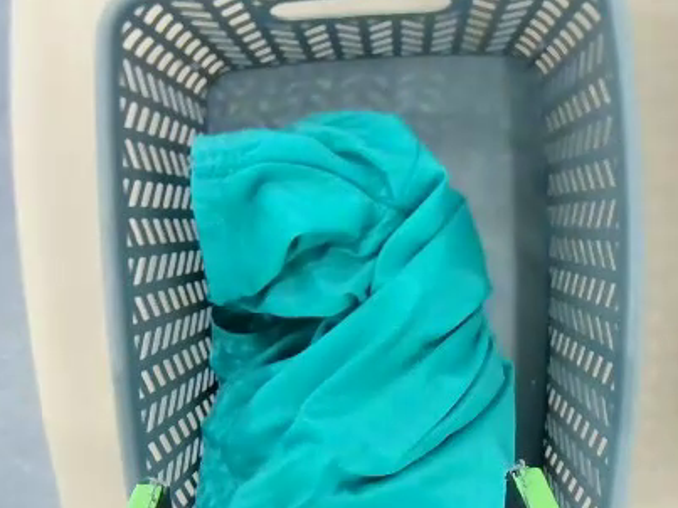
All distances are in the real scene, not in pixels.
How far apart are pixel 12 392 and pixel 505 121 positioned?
1338 millimetres

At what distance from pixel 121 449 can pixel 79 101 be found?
0.234 m

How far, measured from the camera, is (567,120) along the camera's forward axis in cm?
29.6

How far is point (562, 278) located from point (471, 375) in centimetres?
7.8

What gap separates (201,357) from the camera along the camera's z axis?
1.094 feet

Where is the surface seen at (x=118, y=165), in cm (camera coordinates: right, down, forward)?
(-9.3, -3.8, 24.9)

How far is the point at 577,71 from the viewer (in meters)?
0.273

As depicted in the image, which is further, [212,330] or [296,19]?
[212,330]

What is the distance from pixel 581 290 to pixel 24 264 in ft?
1.145

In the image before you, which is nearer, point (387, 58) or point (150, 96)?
point (150, 96)

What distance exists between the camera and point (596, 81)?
24.9 centimetres

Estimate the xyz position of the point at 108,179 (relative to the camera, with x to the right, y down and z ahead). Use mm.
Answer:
(-97, -32, 246)

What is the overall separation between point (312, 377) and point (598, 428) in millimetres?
136

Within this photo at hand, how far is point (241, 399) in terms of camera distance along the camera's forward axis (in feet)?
0.979

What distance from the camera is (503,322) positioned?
0.355 meters

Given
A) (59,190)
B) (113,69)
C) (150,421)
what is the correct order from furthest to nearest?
(59,190)
(150,421)
(113,69)

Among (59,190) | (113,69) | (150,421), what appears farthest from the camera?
(59,190)

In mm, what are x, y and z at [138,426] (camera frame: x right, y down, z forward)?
(-89, 76, 255)

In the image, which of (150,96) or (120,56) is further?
(150,96)

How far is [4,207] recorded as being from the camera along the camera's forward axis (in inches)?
49.56

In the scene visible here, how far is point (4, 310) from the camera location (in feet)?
4.173

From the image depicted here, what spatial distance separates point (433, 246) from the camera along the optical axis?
0.941ft

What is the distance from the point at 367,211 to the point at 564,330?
13.0cm
